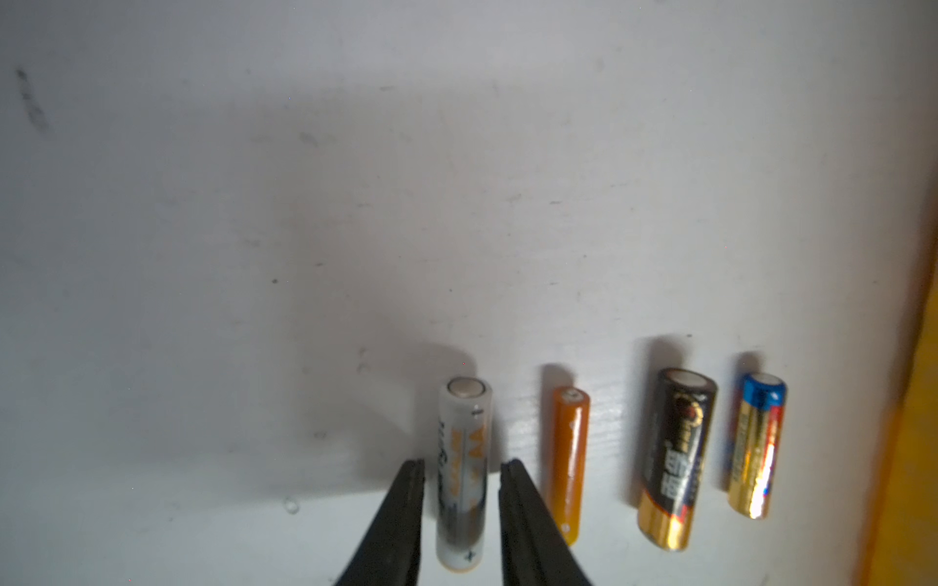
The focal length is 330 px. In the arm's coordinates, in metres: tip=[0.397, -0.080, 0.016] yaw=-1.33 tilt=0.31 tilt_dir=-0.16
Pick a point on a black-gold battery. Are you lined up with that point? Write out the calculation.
Black-gold battery: pixel (675, 456)
Where the gripper would land: (465, 473)
Error right in the picture ≈ 0.058 m
Error up in the picture ≈ 0.007 m
Picture right, in the arm's axes = (cos(yaw), sin(yaw)) = (cos(-1.33), sin(-1.33)) = (0.238, -0.971)
Picture up, in the arm's axes = (-sin(yaw), cos(yaw)) = (0.971, 0.238)
Move = error right · picture right + error up · picture up = 0.058 · (0.238, -0.971) + 0.007 · (0.971, 0.238) = (0.021, -0.055) m
Goal = tip + move = (0.397, -0.080) + (0.021, -0.055) = (0.418, -0.135) m
Length of the move = √(0.021² + (-0.055)²) = 0.059 m
Lined up (within 0.02 m)? 0.059 ≥ 0.02, so no
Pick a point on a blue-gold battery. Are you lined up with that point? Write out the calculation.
Blue-gold battery: pixel (756, 446)
Where the gripper would land: (465, 473)
Error right in the picture ≈ 0.088 m
Error up in the picture ≈ 0.004 m
Picture right, in the arm's axes = (cos(yaw), sin(yaw)) = (cos(-1.33), sin(-1.33)) = (0.238, -0.971)
Picture up, in the arm's axes = (-sin(yaw), cos(yaw)) = (0.971, 0.238)
Move = error right · picture right + error up · picture up = 0.088 · (0.238, -0.971) + 0.004 · (0.971, 0.238) = (0.025, -0.084) m
Goal = tip + move = (0.397, -0.080) + (0.025, -0.084) = (0.422, -0.164) m
Length of the move = √(0.025² + (-0.084)²) = 0.088 m
Lined up (within 0.02 m)? 0.088 ≥ 0.02, so no
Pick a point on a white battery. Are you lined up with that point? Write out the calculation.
White battery: pixel (462, 432)
Where the gripper would land: (465, 473)
Error right in the picture ≈ -0.002 m
Error up in the picture ≈ 0.020 m
Picture right, in the arm's axes = (cos(yaw), sin(yaw)) = (cos(-1.33), sin(-1.33)) = (0.238, -0.971)
Picture up, in the arm's axes = (-sin(yaw), cos(yaw)) = (0.971, 0.238)
Move = error right · picture right + error up · picture up = -0.002 · (0.238, -0.971) + 0.020 · (0.971, 0.238) = (0.019, 0.007) m
Goal = tip + move = (0.397, -0.080) + (0.019, 0.007) = (0.416, -0.073) m
Length of the move = √(0.019² + 0.007²) = 0.02025 m
Lined up (within 0.02 m)? 0.02025 ≥ 0.02, so no
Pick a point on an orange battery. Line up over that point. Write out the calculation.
Orange battery: pixel (571, 456)
Where the gripper would land: (465, 473)
Error right in the picture ≈ 0.030 m
Error up in the picture ≈ 0.007 m
Picture right, in the arm's axes = (cos(yaw), sin(yaw)) = (cos(-1.33), sin(-1.33)) = (0.238, -0.971)
Picture up, in the arm's axes = (-sin(yaw), cos(yaw)) = (0.971, 0.238)
Move = error right · picture right + error up · picture up = 0.030 · (0.238, -0.971) + 0.007 · (0.971, 0.238) = (0.014, -0.027) m
Goal = tip + move = (0.397, -0.080) + (0.014, -0.027) = (0.411, -0.107) m
Length of the move = √(0.014² + (-0.027)²) = 0.030 m
Lined up to begin with (within 0.02 m)? 0.030 ≥ 0.02, so no
